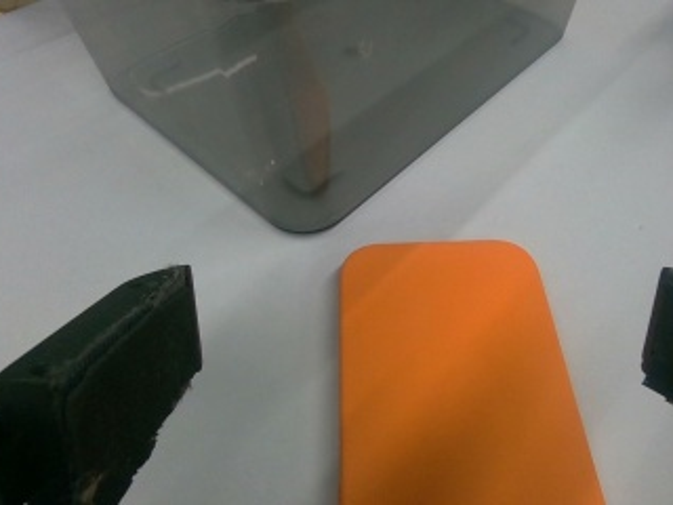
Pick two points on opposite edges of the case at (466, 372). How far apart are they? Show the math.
True size: about 7.4 cm
Edges: (341, 372), (566, 372)
Size in the image = 566 - 341 = 225 px
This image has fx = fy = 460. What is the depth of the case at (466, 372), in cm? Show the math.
Depth = focal length * true size / size in the image = 460 * 7.4 / 225 = 15.1 cm
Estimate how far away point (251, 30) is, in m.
0.115
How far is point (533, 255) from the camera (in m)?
0.190
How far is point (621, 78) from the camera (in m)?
0.256
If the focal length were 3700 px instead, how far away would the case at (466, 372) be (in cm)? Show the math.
Depth = focal length * true size / size in the image = 3700 * 7.4 / 225 = 121.7 cm
